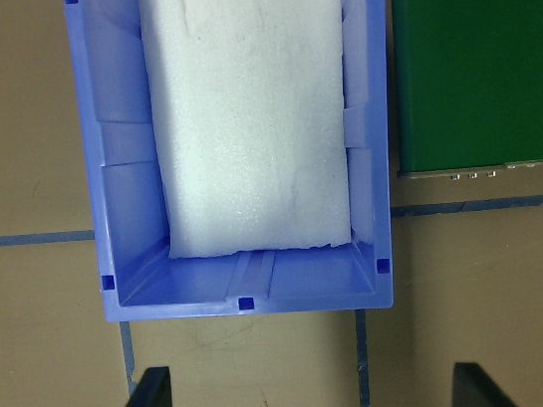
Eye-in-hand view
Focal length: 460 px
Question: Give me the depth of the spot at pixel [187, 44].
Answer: approximately 399mm

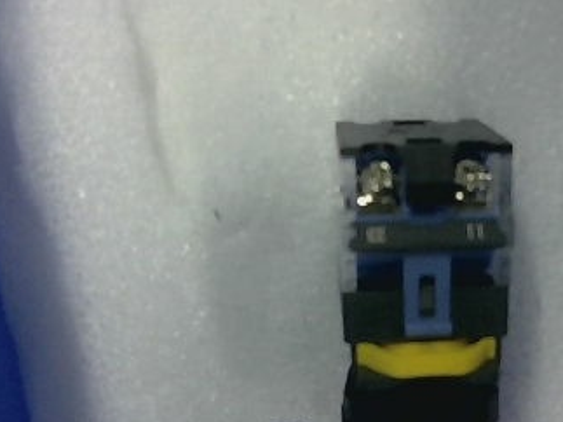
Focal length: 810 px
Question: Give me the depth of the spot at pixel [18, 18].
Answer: approximately 170mm

